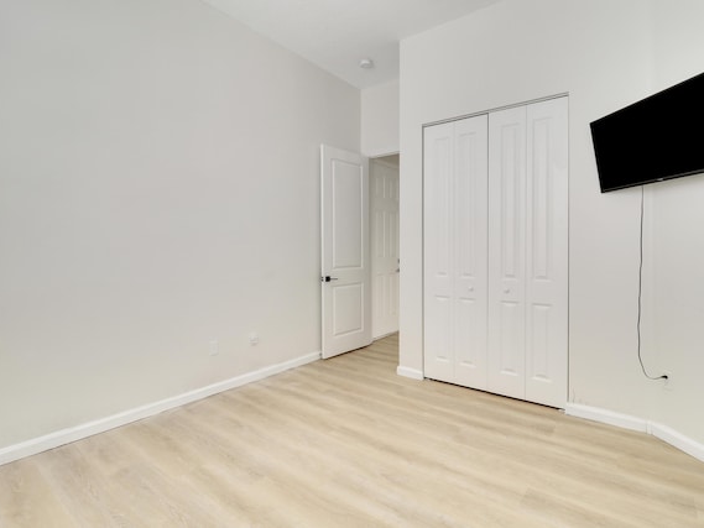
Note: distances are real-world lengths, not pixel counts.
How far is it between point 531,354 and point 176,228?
293 centimetres

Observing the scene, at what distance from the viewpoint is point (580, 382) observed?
2725mm

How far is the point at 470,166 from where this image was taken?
10.6 ft

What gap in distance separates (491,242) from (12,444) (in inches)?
138

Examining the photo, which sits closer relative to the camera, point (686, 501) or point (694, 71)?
point (686, 501)

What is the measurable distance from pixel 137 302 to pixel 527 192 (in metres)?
3.04

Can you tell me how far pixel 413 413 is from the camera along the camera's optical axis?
2.80m

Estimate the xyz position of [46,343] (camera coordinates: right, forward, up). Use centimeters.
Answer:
(-188, 230, -49)

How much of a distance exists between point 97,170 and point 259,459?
6.99 ft

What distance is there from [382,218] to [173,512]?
13.4 feet

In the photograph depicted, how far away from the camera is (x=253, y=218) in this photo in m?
3.48

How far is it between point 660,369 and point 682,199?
3.46ft

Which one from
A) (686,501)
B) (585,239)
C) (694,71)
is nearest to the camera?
(686,501)

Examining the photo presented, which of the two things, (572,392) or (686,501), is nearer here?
(686,501)

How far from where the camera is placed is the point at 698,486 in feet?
6.30

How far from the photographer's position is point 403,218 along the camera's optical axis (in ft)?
11.8

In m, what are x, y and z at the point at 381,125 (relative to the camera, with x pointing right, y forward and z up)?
(0.35, 4.50, 1.65)

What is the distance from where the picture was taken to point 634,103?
7.81 feet

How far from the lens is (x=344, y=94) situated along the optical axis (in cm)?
443

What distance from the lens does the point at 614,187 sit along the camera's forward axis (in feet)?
8.17

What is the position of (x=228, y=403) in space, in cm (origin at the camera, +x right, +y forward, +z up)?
(-99, 299, -111)

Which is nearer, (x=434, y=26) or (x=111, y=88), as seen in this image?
(x=111, y=88)

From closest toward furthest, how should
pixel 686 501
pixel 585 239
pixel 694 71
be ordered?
1. pixel 686 501
2. pixel 694 71
3. pixel 585 239
